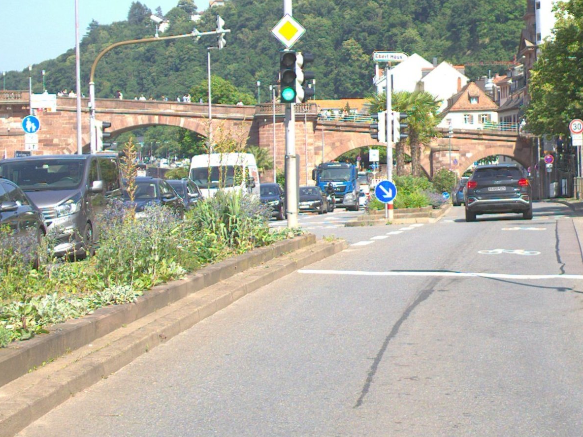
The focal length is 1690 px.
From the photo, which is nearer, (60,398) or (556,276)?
(60,398)

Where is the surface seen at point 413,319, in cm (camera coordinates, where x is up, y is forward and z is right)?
(-93, 1568, 113)

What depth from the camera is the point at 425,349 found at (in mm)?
13221

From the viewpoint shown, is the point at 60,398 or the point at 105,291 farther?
the point at 105,291

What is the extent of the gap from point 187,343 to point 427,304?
13.0 feet

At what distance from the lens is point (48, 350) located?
11.0m

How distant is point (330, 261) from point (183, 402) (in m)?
13.2

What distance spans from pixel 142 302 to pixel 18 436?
210 inches

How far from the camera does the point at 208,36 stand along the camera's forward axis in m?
48.0

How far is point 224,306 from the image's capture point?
15954 millimetres

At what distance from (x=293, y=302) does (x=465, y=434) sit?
8.22 metres

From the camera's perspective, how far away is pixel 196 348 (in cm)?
1336

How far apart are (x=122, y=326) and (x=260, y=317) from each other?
116 inches

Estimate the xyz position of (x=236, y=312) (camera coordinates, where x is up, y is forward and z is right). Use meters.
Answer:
(-0.91, 16.46, -0.54)

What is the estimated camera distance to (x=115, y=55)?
48.4 m

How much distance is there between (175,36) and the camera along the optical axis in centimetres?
4818

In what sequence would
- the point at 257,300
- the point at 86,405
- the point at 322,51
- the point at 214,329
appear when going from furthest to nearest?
the point at 322,51, the point at 257,300, the point at 214,329, the point at 86,405

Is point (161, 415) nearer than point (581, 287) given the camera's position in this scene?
Yes

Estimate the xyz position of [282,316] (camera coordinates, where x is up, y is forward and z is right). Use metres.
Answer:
(-0.92, 15.87, -0.08)

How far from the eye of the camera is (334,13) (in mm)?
27280

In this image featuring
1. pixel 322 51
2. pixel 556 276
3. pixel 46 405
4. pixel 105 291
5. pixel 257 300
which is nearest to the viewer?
pixel 46 405

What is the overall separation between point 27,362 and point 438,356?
3726 mm

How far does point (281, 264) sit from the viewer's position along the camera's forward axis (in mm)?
21211
